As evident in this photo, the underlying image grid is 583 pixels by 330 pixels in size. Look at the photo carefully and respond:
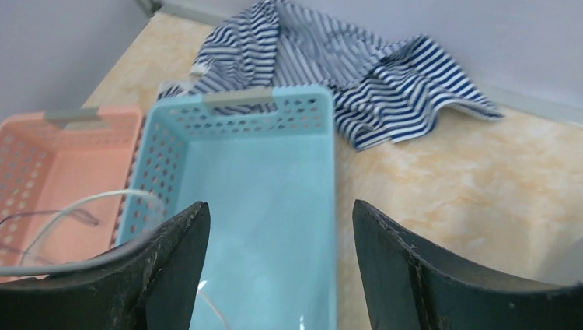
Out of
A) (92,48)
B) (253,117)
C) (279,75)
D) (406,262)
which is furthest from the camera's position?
(92,48)

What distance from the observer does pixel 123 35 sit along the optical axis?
604mm

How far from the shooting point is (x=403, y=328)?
0.085 metres

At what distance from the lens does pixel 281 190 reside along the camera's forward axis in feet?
1.304

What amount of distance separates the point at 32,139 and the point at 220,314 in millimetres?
354

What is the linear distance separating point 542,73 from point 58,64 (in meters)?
0.674

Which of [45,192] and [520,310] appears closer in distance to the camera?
[520,310]

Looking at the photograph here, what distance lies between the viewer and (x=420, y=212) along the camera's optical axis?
359 millimetres

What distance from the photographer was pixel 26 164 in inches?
17.72

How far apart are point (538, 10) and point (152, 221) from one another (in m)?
0.446

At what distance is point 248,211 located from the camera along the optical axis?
15.56 inches

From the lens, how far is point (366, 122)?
1.329 feet

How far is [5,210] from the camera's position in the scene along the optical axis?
42.1 cm

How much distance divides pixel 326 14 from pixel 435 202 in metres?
0.283

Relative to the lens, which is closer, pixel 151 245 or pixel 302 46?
pixel 151 245

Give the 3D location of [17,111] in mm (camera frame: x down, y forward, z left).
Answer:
(-81, 501, 416)

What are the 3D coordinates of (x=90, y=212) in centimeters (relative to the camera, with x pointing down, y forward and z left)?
(6.3, 43.8, 26.4)

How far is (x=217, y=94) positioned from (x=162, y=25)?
0.946 ft

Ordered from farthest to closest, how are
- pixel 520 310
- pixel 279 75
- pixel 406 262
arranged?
1. pixel 279 75
2. pixel 406 262
3. pixel 520 310

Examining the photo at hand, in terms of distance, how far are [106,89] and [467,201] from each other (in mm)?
537

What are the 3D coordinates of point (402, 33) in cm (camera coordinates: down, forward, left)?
(-16.6, 42.0, -13.9)

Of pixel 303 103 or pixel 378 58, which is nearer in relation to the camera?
pixel 303 103

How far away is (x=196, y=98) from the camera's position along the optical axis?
0.374 m
